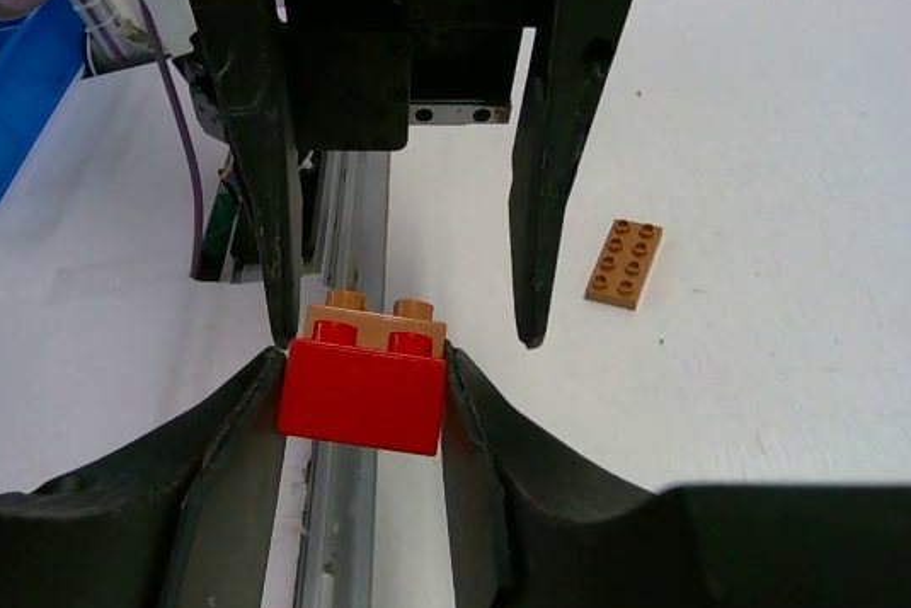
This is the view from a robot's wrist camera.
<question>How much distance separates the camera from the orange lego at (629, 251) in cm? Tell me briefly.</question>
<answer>43.3 cm or so.</answer>
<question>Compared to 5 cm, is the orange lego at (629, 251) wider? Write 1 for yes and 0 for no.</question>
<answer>0</answer>
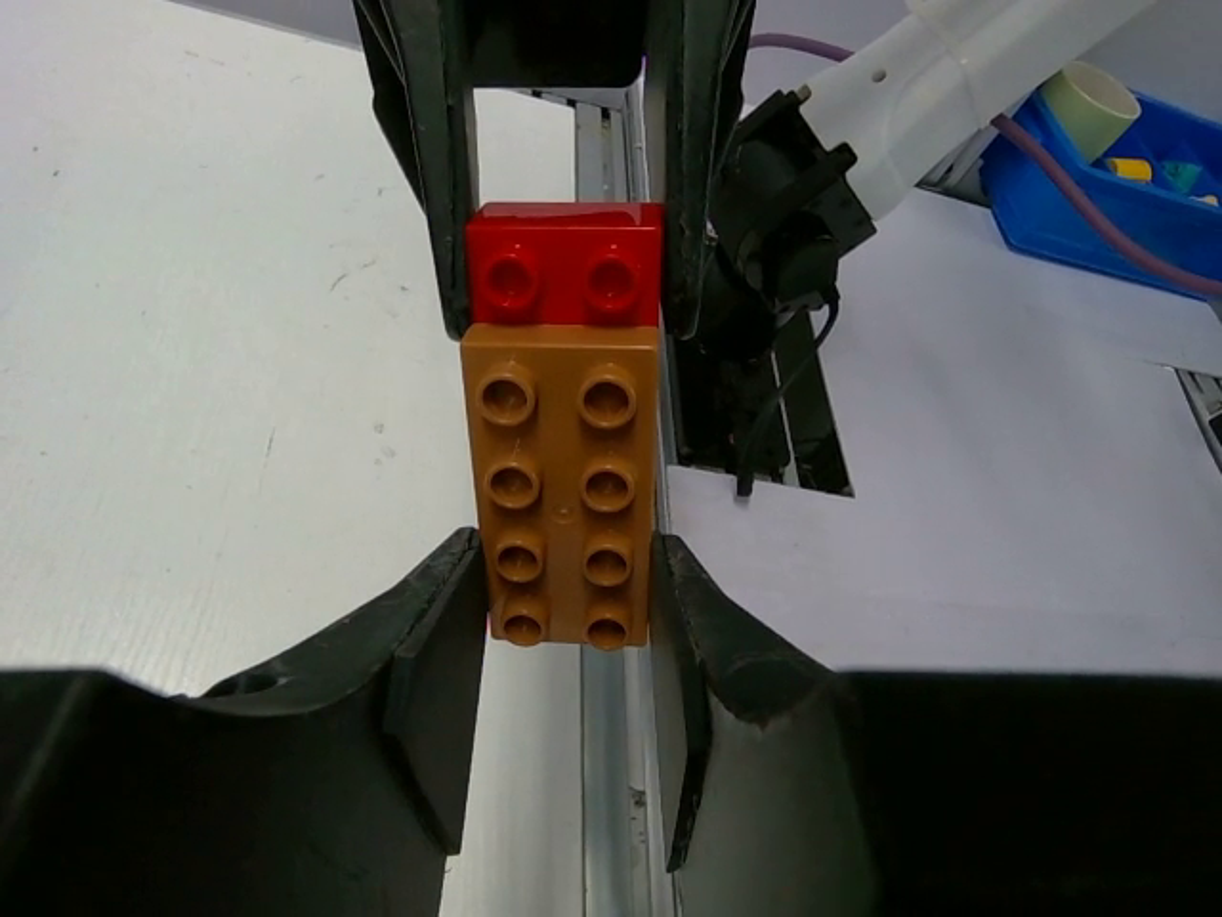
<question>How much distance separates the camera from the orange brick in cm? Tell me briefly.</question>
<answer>12.6 cm or so.</answer>
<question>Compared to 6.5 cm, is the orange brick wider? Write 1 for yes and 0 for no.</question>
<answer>0</answer>
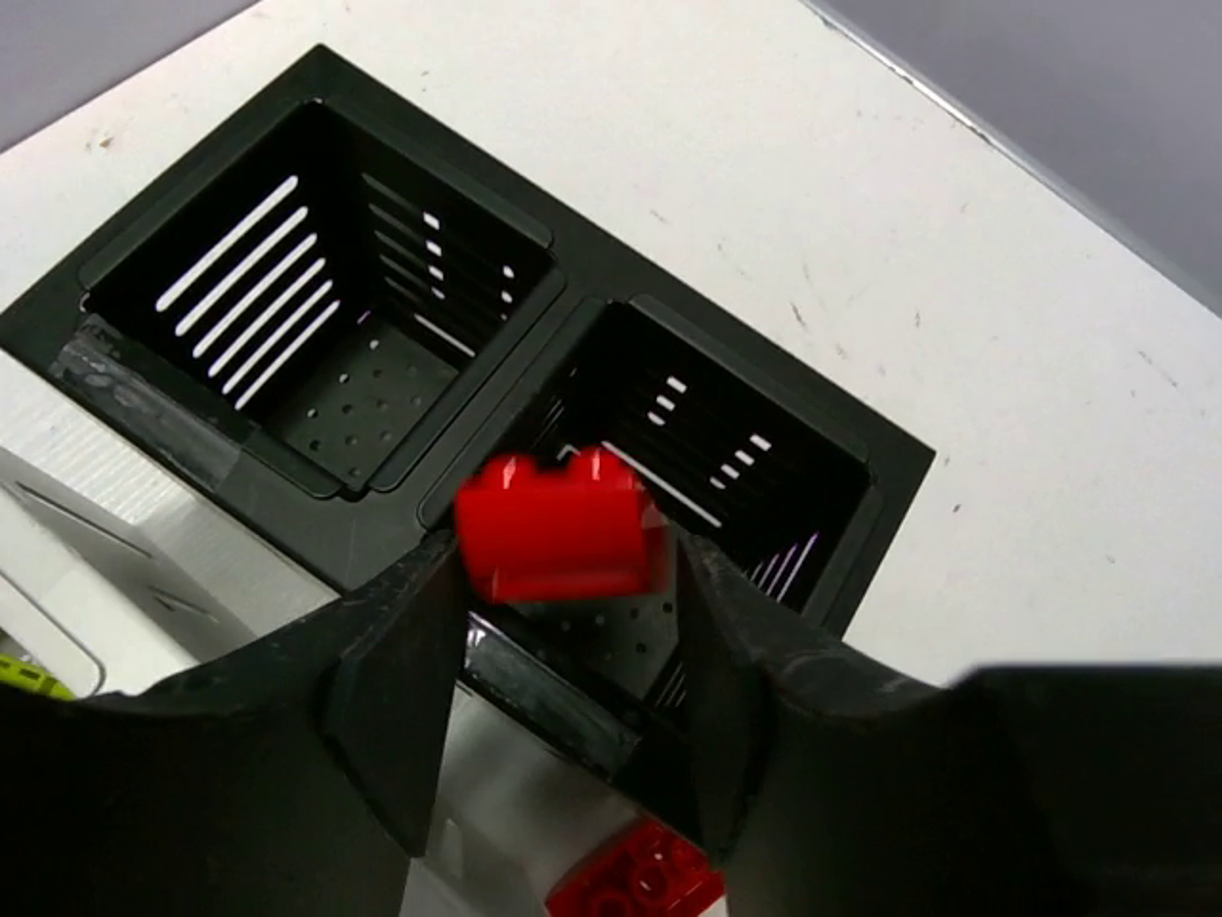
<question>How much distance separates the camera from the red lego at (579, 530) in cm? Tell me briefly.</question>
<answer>13.2 cm or so.</answer>
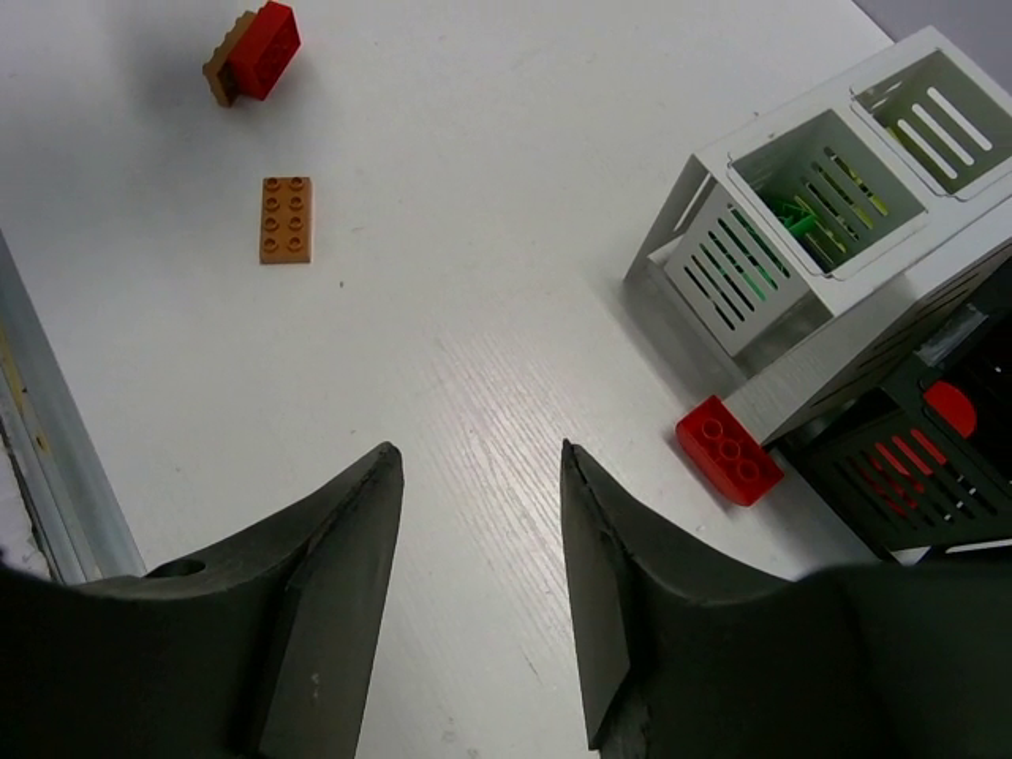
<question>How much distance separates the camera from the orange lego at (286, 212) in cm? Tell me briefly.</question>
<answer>41.6 cm or so.</answer>
